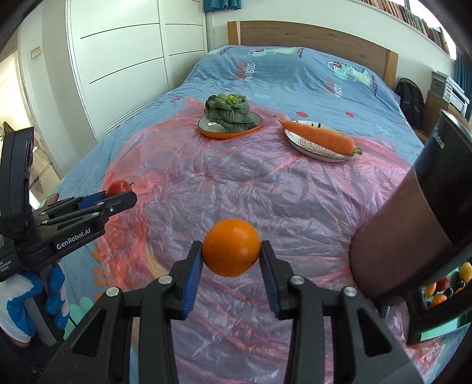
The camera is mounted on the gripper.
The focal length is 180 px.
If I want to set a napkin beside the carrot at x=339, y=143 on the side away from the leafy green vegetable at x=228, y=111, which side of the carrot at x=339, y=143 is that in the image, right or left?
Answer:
Right
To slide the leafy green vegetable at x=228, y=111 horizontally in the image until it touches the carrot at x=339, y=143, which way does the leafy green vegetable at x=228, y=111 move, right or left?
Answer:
Right
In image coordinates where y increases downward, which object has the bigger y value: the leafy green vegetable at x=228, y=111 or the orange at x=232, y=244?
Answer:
The orange
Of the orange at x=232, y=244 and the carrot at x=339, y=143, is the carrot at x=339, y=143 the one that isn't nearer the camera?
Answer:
Yes
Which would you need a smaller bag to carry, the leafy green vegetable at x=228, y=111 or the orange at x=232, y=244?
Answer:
The orange
